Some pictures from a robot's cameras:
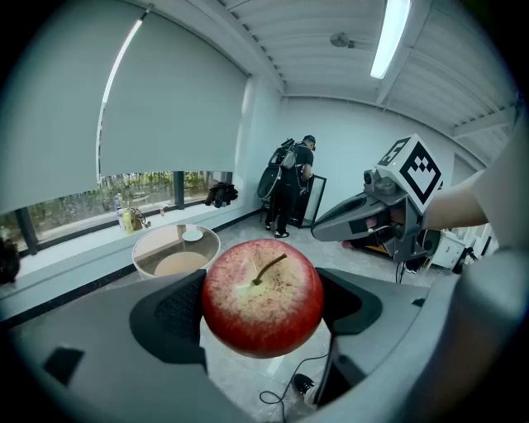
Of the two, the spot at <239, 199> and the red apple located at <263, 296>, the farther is the spot at <239, 199>.
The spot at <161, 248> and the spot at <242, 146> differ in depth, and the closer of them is the spot at <161, 248>.
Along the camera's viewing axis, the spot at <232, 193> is 2.17 metres out.
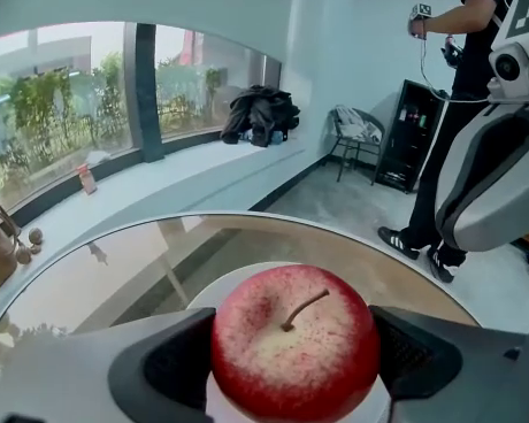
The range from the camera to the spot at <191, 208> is 0.65 metres.
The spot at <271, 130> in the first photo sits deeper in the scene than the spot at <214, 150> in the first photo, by 0.91 metres.
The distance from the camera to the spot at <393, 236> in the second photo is 0.89 metres.
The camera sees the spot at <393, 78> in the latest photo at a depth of 1.44 metres.
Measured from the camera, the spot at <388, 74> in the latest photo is 1.46 metres away.
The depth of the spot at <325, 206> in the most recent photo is 1.28 metres.
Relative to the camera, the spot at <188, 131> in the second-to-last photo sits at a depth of 1.26 metres.
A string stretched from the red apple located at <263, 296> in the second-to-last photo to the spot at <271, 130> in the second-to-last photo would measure 3.22 metres.
